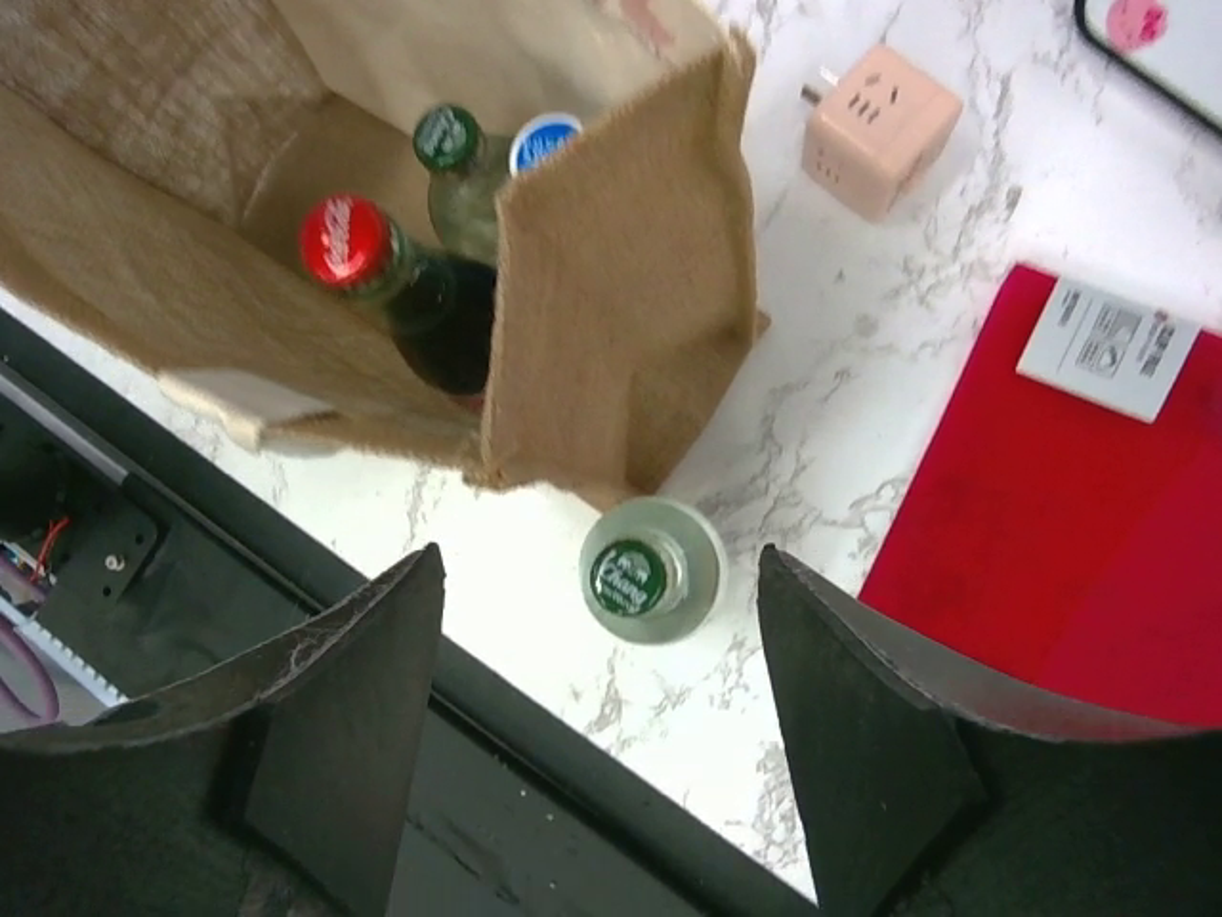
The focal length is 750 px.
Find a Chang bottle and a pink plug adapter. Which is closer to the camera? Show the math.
Chang bottle: at (655, 564), depth ≈ 25.9 cm
Pink plug adapter: at (881, 128), depth ≈ 37.1 cm
Depths: 25.9 < 37.1
Answer: Chang bottle
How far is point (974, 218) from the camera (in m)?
0.413
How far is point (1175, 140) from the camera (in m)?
0.398
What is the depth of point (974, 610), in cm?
39.0
